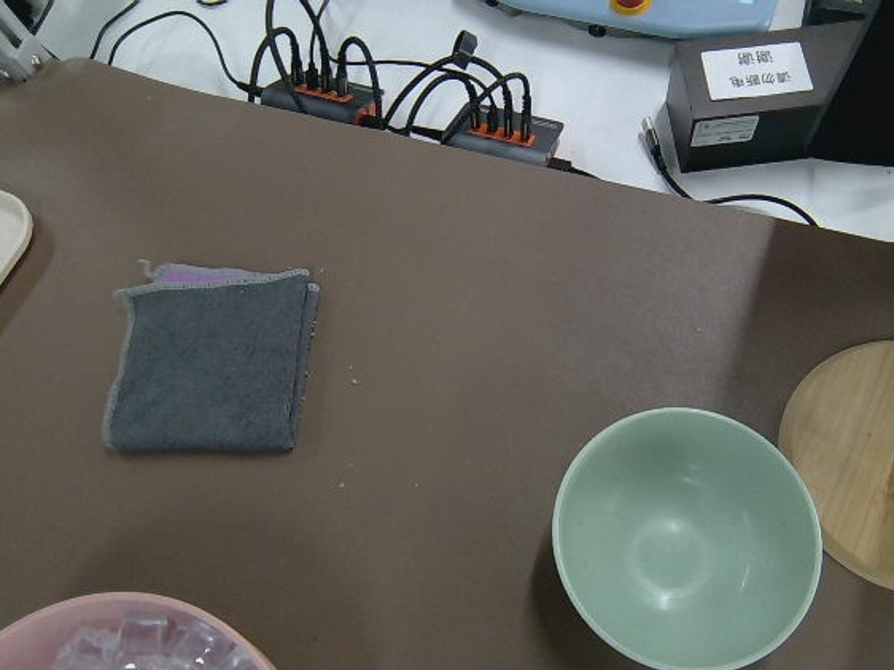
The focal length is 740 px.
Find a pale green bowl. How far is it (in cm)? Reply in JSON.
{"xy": [687, 545], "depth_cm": 41.4}
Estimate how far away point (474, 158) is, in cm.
53.2
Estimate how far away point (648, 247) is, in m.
0.50
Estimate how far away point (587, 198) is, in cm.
51.4
